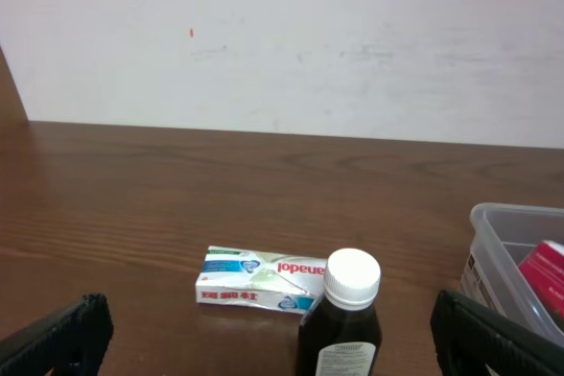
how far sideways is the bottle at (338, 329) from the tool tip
right 0.043 m
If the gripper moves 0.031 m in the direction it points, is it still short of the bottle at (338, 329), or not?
yes
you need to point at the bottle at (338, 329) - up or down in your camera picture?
down
